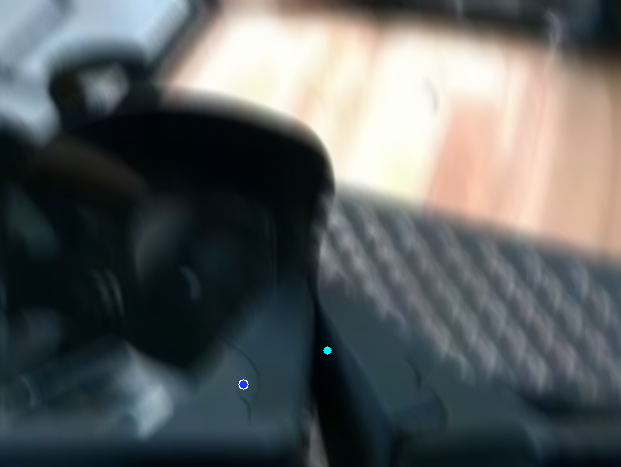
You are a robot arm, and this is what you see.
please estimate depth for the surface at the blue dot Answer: 6.6cm
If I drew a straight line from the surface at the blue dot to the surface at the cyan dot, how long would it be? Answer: 2.4cm
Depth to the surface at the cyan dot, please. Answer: 8.8cm
